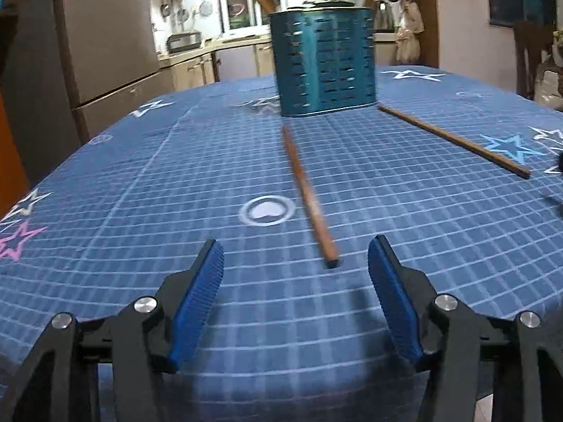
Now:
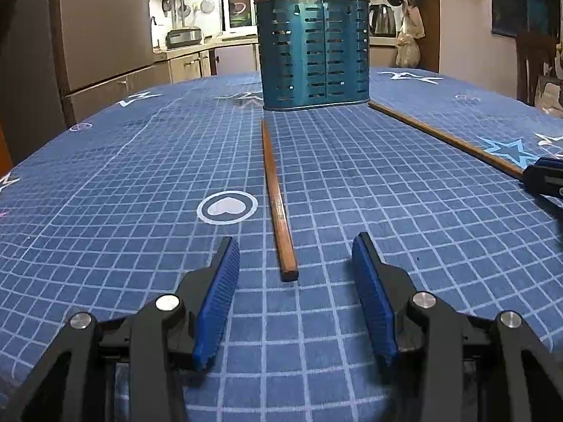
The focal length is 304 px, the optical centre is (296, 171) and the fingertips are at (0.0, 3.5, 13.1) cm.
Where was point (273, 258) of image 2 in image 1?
[317, 250]
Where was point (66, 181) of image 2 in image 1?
[102, 194]
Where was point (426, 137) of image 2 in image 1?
[433, 137]
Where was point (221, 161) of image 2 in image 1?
[251, 168]
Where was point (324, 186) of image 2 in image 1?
[349, 188]
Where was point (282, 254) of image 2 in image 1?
[324, 247]
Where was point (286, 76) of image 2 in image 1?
[300, 84]
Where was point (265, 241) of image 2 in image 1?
[307, 237]
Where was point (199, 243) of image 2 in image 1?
[250, 243]
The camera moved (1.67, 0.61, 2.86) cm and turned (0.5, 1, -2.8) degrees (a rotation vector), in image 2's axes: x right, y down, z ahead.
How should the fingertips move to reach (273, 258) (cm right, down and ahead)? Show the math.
In image 1: (317, 250)
Lens distortion: small
With the camera's turn undone = (317, 250) rotated by (-0.5, -1, 2.8) degrees = (308, 254)
Shift in x = 308 - 273 = 35 px
Pixels from centre = 308 - 296 = 12 px
Depth = (focal length * move right - pixels from centre * move ahead) / shift = (304 * 1.67 - 12 * 2.86) / 35 = (507.68 - 34.32) / 35 = 473.36 / 35 = 13.5 cm
Right of the camera = (x - centre x) * depth / focal length = (273 - 296) * 13.5 / 304 = -1.0 cm
Down from the camera = (y - centre y) * depth / focal length = (258 - 171) * 13.5 / 304 = 3.9 cm
Offset = (right, down, depth) - fingertips = (-1.0, 3.9, 13.5) - (0.0, 3.5, 13.1) = (-1.0, 0.4, 0.4) cm
Is that point where the fingertips would close? yes
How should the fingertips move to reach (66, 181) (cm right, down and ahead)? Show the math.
In image 1: (102, 194)
Lens distortion: too large to triangulate
Depth by eye: about 21.9 cm
Right of the camera: about -20.9 cm
Down from the camera: about 0.9 cm
Offset = (right, down, depth) - fingertips = (-20.9, 0.9, 21.9) - (0.0, 3.5, 13.1) = (-20.9, -2.6, 8.8) cm
Is that point where the fingertips would close? no
